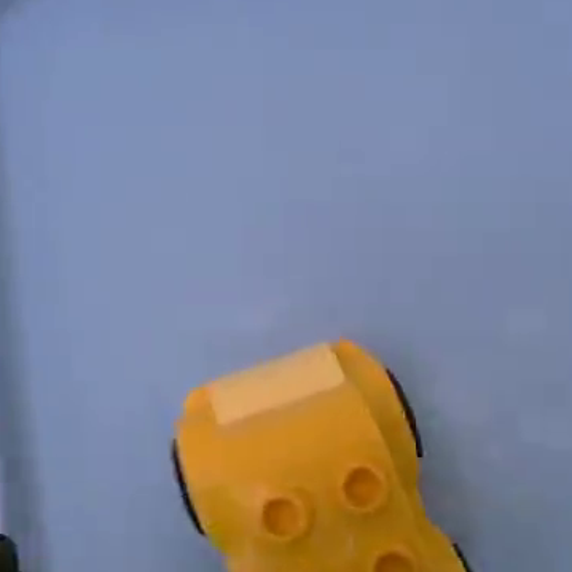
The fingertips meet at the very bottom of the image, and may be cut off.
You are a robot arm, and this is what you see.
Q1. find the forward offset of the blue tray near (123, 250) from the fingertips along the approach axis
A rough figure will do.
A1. 5in

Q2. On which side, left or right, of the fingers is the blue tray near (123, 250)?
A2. Left

